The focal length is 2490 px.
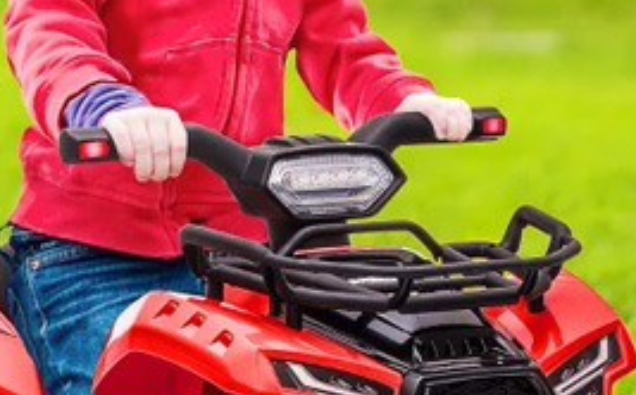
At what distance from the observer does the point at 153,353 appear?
3.67m

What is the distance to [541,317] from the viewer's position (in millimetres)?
3855

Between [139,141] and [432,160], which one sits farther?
[432,160]

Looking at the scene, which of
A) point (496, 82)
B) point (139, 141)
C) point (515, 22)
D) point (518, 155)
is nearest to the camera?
point (139, 141)

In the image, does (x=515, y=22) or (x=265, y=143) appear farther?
(x=515, y=22)

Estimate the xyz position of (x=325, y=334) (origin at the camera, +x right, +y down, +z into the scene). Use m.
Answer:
(0.01, 0.20, 3.68)

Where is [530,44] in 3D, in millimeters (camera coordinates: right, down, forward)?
(1207, -874, 14218)

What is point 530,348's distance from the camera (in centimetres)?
379

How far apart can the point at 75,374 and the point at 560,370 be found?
83 centimetres

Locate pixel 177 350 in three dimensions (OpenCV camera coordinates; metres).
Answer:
(-0.21, 0.22, 3.63)

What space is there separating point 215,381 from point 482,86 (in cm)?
869

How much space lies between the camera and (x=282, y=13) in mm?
4192

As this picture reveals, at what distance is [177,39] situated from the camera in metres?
4.07

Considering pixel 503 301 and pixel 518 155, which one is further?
pixel 518 155

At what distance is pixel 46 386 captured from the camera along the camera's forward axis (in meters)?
4.16

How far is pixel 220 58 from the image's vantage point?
13.4 feet

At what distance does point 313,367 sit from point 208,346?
0.51 feet

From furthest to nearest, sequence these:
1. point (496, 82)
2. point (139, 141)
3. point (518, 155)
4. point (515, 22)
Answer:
point (515, 22) → point (496, 82) → point (518, 155) → point (139, 141)

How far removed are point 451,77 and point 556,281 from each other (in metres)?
8.42

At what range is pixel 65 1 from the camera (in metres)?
3.94

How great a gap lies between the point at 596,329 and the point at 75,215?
89cm

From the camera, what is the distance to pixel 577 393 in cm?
374

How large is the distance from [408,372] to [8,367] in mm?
848
